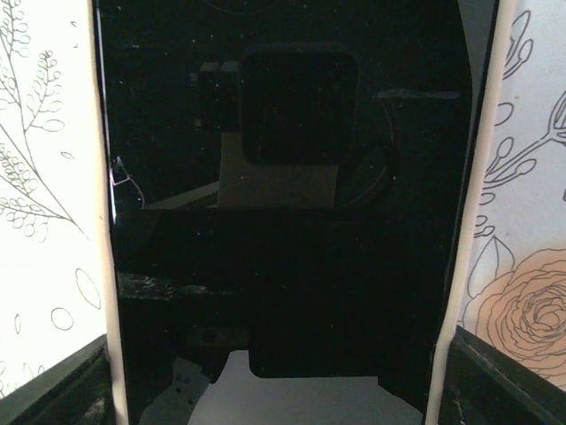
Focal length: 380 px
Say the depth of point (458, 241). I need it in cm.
8.5 cm
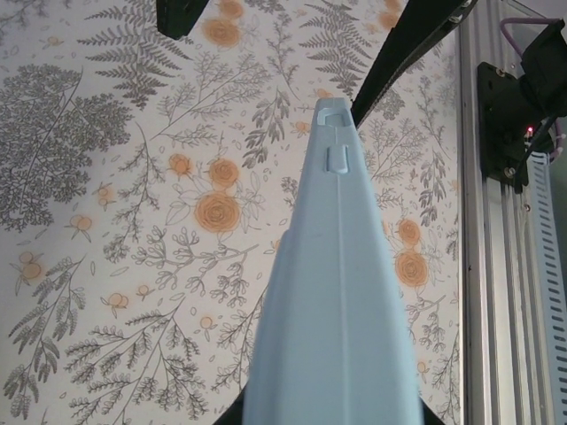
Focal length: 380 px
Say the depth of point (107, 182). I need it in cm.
33.4 cm
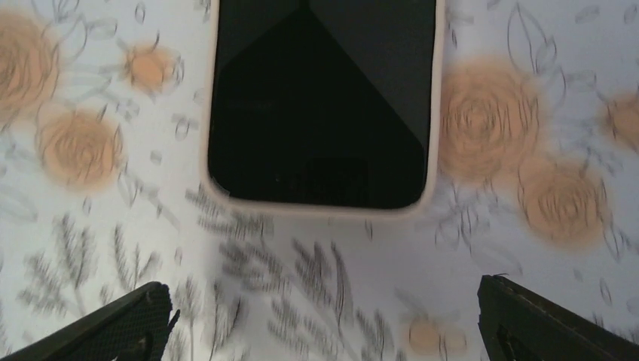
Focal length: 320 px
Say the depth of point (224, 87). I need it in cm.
10.5 cm
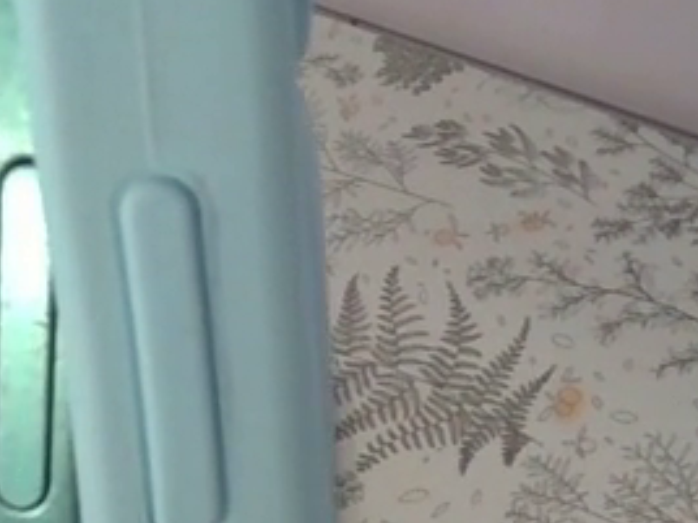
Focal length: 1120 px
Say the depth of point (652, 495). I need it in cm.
43.3 cm
